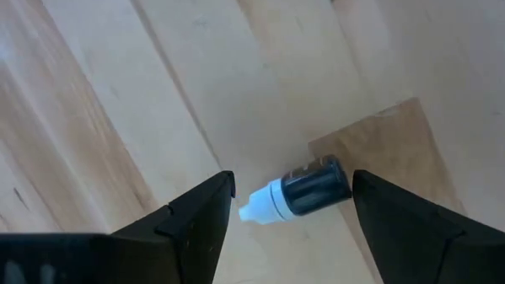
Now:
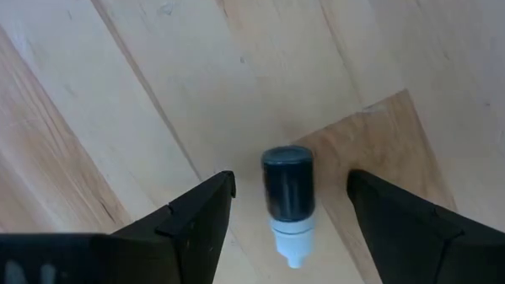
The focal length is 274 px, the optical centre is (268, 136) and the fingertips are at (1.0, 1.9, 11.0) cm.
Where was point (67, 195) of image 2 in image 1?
[105, 182]
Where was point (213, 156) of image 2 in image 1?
[239, 154]
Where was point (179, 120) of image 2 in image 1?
[211, 124]
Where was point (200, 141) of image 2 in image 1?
[228, 141]
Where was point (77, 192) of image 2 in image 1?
[113, 180]
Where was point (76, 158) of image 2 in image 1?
[115, 151]
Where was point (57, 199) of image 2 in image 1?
[97, 186]
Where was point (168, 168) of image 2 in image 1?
[196, 164]
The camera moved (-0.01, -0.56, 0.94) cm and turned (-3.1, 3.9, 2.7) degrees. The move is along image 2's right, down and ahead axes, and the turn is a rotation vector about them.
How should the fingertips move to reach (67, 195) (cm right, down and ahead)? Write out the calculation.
Match in image 1: (105, 182)
Lens distortion: small
Without the rotation = (105, 182) rotated by (3.1, -3.9, -2.7) degrees = (82, 177)
Disparity in y = 177 − 195 = -18 px
Pixels from centre = 177 − 136 = 41 px
Depth = (focal length × move down − pixels from centre × move ahead) / disparity = (274 × (-0.56) − 41 × 0.94) / (-18) = (-153.44 − 38.54) / (-18) = -191.98 / (-18) = 10.7 cm
Right of the camera ≈ -8.0 cm
Down from the camera ≈ 2.3 cm
From the fingertips = (right, down, depth) − fingertips = (-8.0, 2.3, 10.7) − (1.0, 1.9, 11.0) = (-9.0, 0.4, -0.3) cm
Would closing now pinch that exact spot? no
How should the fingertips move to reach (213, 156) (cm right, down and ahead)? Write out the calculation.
Match in image 1: (239, 154)
Lens distortion: small
Without the rotation = (239, 154) rotated by (3.1, -3.9, -2.7) degrees = (221, 141)
Disparity in y = 141 − 156 = -15 px
Pixels from centre = 141 − 136 = 5 px
Depth = (focal length × move down − pixels from centre × move ahead) / disparity = (274 × (-0.56) − 5 × 0.94) / (-15) = (-153.44 − 4.7) / (-15) = -158.14 / (-15) = 10.5 cm
Right of the camera = (x − centre x) × depth / focal length = (213 − 268) × 10.5 / 274 = -2.1 cm
Down from the camera = (y − centre y) × depth / focal length = (156 − 136) × 10.5 / 274 = 0.8 cm
From the fingertips = (right, down, depth) − fingertips = (-2.1, 0.8, 10.5) − (1.0, 1.9, 11.0) = (-3.1, -1.1, -0.5) cm
Would closing now pinch that exact spot? maybe
